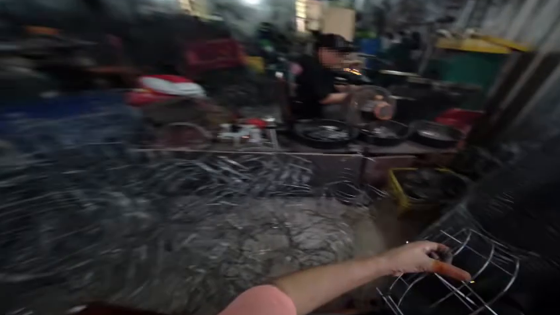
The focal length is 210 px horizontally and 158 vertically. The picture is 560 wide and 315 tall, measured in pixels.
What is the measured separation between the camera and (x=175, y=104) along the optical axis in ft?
5.594

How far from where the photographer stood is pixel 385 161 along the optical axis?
119.2 cm

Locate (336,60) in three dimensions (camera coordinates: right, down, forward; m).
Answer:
(0.396, -0.873, 1.444)

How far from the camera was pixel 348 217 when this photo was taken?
1.033 metres

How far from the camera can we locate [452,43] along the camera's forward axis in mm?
1068

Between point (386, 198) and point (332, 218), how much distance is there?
37.1 centimetres

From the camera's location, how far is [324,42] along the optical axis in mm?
1371

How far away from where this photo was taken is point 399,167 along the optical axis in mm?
1220

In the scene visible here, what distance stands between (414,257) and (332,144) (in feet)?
3.664

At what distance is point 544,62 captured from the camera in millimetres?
913

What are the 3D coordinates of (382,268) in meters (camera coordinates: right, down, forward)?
(0.154, 0.226, 0.275)

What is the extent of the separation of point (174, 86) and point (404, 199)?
2057 millimetres

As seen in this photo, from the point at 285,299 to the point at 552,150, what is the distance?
922 mm

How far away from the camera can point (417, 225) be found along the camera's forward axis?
1.041 m

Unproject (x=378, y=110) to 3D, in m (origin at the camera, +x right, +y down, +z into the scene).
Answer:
(0.455, -0.290, 0.900)

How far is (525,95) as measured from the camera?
1025 millimetres
